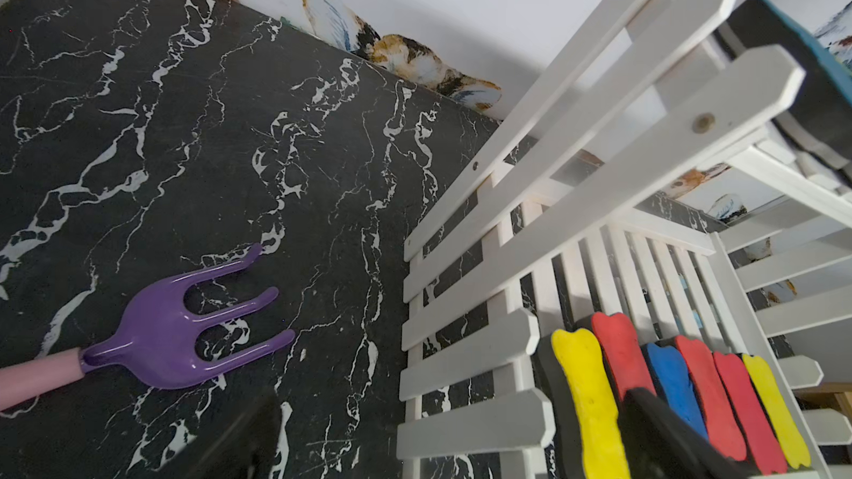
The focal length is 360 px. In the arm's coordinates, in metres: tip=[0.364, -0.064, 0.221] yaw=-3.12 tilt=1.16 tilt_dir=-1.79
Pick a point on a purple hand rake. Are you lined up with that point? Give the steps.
Purple hand rake: pixel (193, 328)
Where the gripper would land if it went straight down: (303, 453)
Error right in the picture ≈ -0.088 m
Error up in the picture ≈ 0.064 m
Picture right, in the arm's axes = (cos(yaw), sin(yaw)) = (cos(-3.12), sin(-3.12)) = (-1.000, -0.022)
Picture up, in the arm's axes = (-sin(yaw), cos(yaw)) = (0.022, -1.000)
Move = error right × picture right + error up × picture up = -0.088 × (-1.000, -0.022) + 0.064 × (0.022, -1.000) = (0.089, -0.062) m
New position = tip + move = (0.364, -0.064) + (0.089, -0.062) = (0.453, -0.126) m
Length of the move = √(0.089² + (-0.062)²) = 0.108 m
Lined up (within 0.02 m)? 0.108 ≥ 0.02, so no
